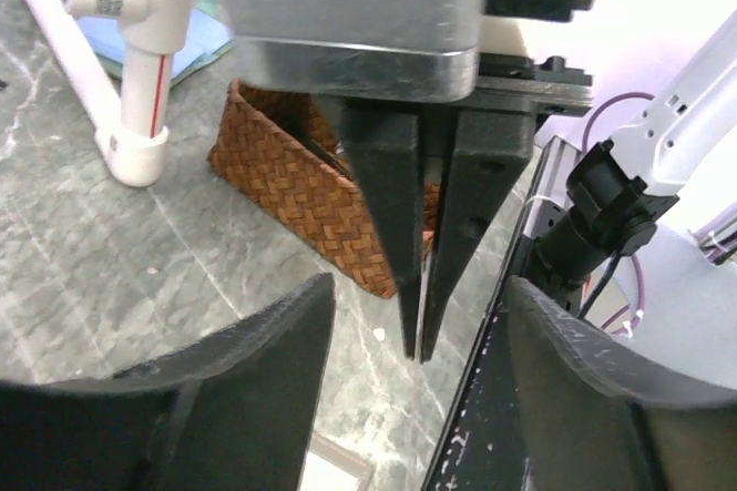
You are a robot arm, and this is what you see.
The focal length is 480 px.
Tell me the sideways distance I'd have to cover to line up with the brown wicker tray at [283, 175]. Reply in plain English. 4.4 inches left to line up with the brown wicker tray.
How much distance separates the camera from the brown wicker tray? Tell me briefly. I'd say 14.0 inches.
